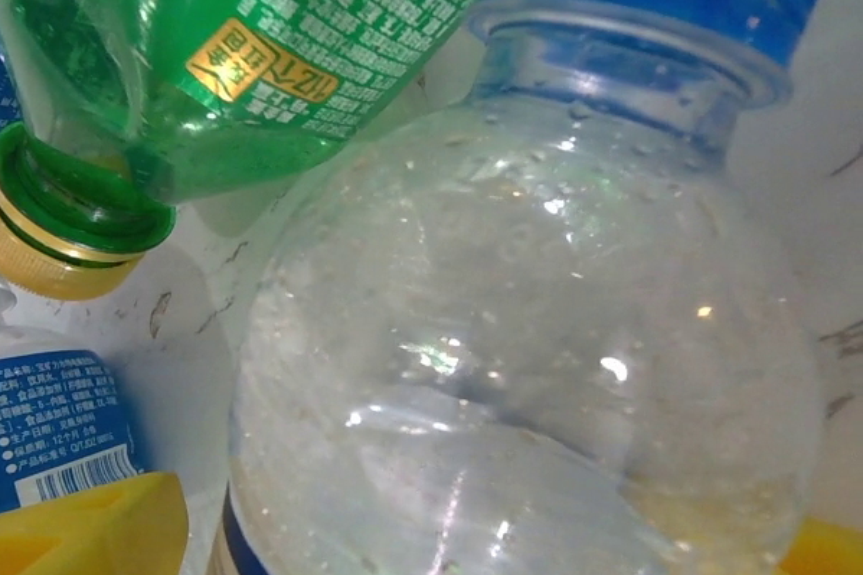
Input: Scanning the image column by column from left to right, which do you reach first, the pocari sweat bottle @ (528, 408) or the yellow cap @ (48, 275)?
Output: the yellow cap
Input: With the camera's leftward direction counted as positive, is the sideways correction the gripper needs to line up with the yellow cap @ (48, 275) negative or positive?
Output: positive
